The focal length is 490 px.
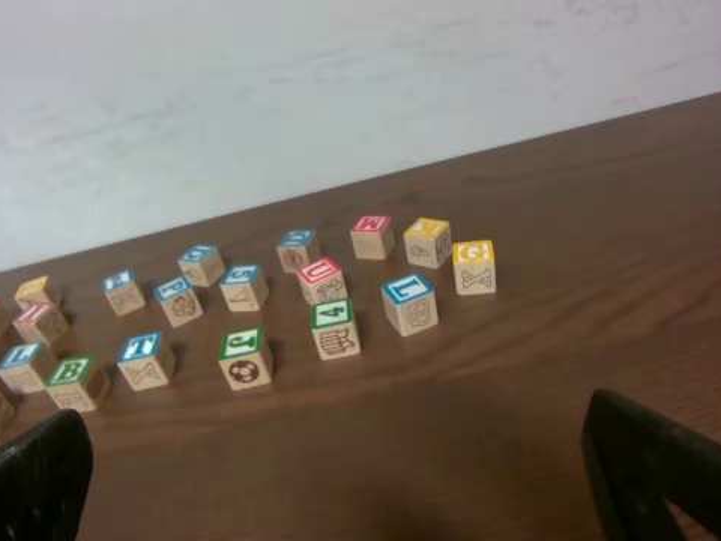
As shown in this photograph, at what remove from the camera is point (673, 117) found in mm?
573

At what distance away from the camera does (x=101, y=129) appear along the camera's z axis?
1.754 ft

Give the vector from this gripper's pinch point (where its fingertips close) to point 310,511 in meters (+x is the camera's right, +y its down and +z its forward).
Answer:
(-0.020, 0.095, 0.166)

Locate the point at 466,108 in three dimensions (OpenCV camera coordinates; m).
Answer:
(0.121, -0.187, 0.572)

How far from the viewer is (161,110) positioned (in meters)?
0.532

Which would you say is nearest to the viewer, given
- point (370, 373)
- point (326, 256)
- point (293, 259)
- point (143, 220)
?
point (370, 373)

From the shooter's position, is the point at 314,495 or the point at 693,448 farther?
the point at 314,495

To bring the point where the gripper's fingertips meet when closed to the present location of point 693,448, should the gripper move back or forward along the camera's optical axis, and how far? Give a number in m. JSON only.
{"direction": "back", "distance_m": 0.022}

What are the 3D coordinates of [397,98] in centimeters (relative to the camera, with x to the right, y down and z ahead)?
(4.1, -19.5, 55.6)

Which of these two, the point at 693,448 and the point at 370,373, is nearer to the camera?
the point at 693,448

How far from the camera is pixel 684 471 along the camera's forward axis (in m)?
0.072

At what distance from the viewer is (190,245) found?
1.830 feet

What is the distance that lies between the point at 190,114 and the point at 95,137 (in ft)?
0.376

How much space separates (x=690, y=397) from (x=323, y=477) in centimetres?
20.6

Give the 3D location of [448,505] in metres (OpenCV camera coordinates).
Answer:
(0.044, 0.119, 0.251)

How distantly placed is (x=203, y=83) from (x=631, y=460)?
21.44 inches

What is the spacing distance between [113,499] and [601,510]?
0.958ft

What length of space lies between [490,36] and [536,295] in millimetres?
313

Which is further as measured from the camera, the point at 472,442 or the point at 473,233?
the point at 473,233

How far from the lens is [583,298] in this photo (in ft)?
1.177

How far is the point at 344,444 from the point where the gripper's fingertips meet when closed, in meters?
0.210

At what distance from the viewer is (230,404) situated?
33.5 cm

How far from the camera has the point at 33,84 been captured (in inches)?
19.73

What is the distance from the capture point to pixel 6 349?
0.446m

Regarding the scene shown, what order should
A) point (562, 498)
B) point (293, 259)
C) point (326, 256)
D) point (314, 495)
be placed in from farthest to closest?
point (326, 256) > point (293, 259) > point (314, 495) > point (562, 498)

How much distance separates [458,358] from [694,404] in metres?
0.129

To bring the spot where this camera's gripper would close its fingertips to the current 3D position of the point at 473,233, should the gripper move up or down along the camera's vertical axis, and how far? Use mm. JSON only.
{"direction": "up", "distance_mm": 68}
